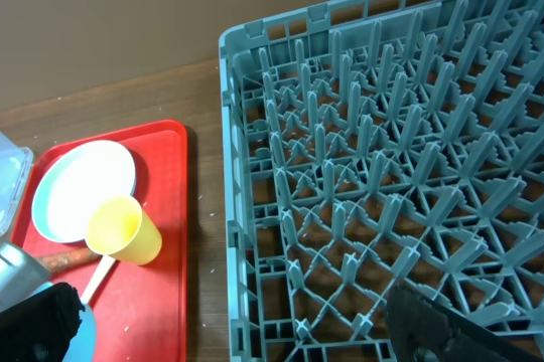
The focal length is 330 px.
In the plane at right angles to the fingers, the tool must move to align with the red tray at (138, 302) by twelve centimetres left and twenty-five centimetres down.
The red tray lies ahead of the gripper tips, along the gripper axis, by twenty-five centimetres.
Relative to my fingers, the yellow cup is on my left.
